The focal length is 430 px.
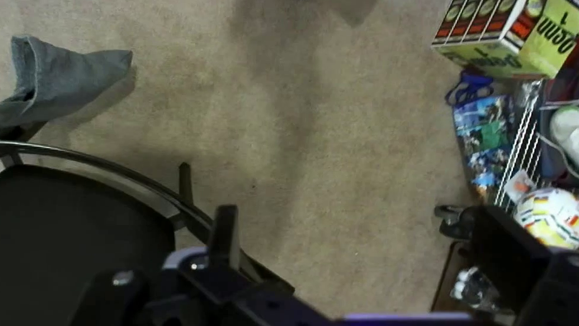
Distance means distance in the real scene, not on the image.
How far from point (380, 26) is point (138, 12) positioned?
0.746 metres

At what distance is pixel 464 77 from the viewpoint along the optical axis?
61.32 inches

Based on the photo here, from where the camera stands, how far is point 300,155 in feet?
4.695

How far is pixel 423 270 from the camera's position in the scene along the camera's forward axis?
170.0 cm

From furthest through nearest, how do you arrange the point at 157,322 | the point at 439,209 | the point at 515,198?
the point at 439,209 > the point at 515,198 > the point at 157,322

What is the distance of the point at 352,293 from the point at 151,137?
92.3 centimetres

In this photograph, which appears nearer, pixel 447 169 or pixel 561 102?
pixel 561 102

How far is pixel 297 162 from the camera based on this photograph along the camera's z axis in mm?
1434

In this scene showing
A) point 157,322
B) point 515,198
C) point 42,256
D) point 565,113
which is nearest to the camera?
point 157,322

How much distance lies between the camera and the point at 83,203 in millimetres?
806

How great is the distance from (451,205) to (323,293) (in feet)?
1.910

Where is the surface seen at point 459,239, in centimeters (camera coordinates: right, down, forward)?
(63.1, 28.5, 161.5)

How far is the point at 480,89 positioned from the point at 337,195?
0.633 m

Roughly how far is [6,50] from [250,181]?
0.749m

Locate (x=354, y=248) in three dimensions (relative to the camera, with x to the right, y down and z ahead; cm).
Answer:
(23.7, 31.5, 157.5)

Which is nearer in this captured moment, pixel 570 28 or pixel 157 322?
pixel 157 322

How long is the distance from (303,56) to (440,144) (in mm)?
617

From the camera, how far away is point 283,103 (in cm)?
137.6

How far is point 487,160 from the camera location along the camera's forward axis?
157.7 cm

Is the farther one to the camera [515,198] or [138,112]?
[515,198]

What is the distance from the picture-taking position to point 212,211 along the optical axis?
1370 millimetres

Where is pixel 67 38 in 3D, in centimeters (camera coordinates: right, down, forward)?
(-58.8, -32.9, 114.8)

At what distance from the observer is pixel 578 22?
123.4 centimetres
